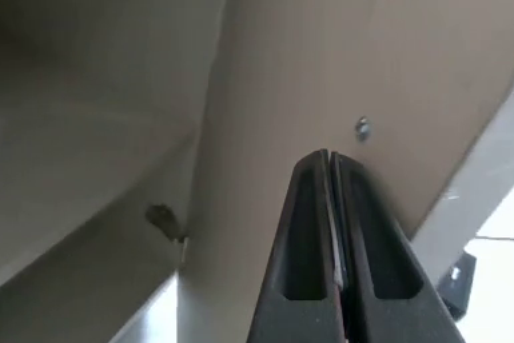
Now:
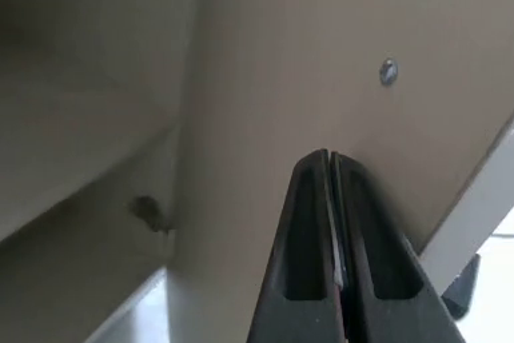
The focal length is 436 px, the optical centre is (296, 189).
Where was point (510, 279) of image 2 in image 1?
[504, 281]
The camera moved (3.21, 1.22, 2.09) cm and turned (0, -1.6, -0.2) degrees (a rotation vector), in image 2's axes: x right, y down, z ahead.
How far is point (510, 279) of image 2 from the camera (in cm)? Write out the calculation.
Same point in image 1: (504, 281)
Lens distortion: small
With the camera's turn undone = (504, 281) rotated by (0, 1.6, 0.2) degrees = (519, 283)
Shift in x = 519 - 510 = 9 px, too small to triangulate
Estimated depth ≈ 103.8 cm
